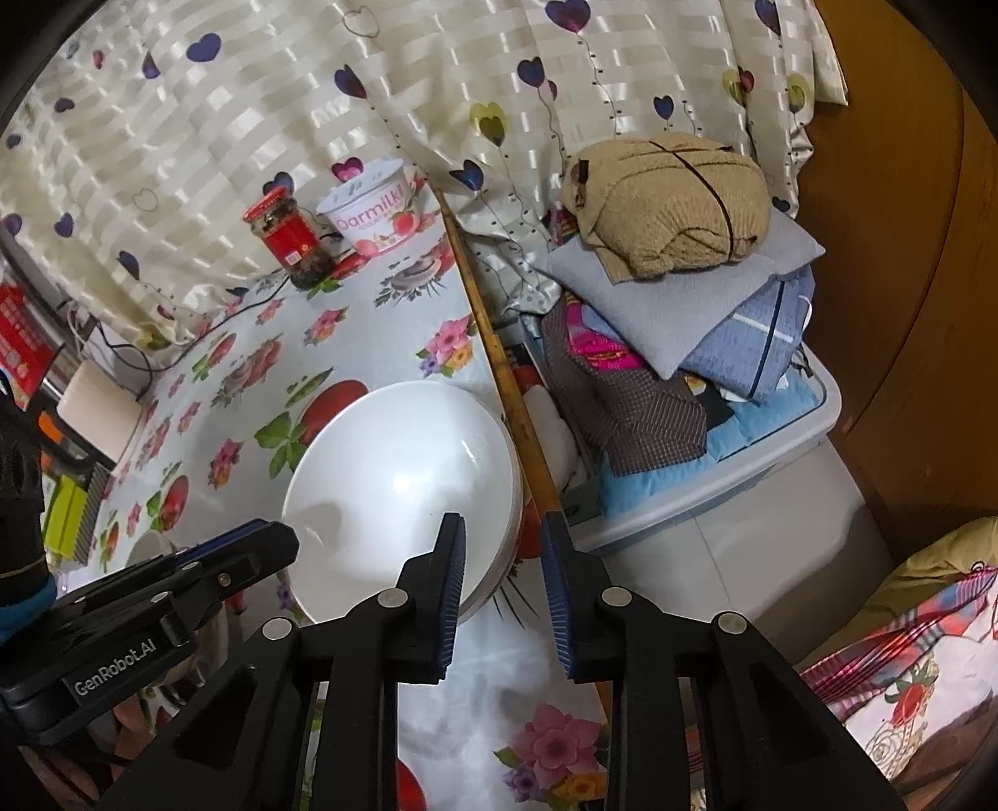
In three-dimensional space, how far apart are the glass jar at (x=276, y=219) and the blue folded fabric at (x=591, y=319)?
~0.434m

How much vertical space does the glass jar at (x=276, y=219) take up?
~0.122m

